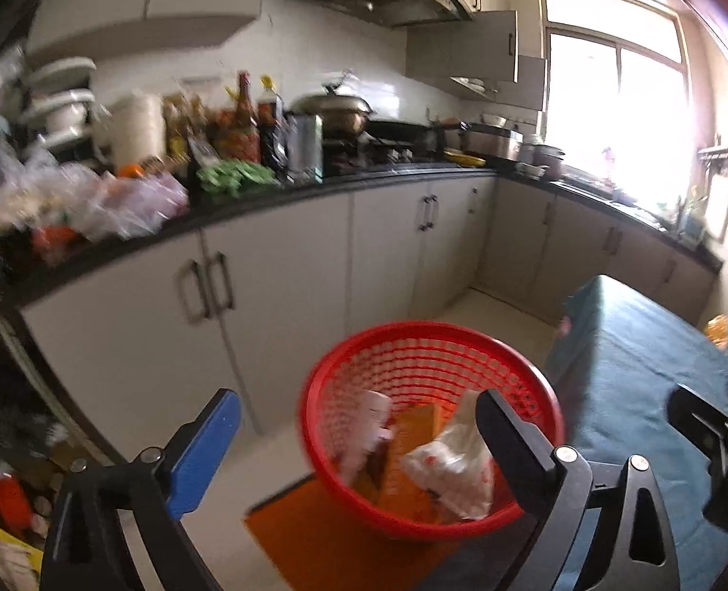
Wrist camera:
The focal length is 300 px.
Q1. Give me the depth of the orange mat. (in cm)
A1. 23.8

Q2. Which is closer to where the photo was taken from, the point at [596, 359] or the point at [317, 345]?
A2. point at [596, 359]

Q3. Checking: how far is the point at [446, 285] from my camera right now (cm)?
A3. 145.1

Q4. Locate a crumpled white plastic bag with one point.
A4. [452, 464]

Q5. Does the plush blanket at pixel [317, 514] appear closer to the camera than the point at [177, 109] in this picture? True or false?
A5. No plush blanket in view

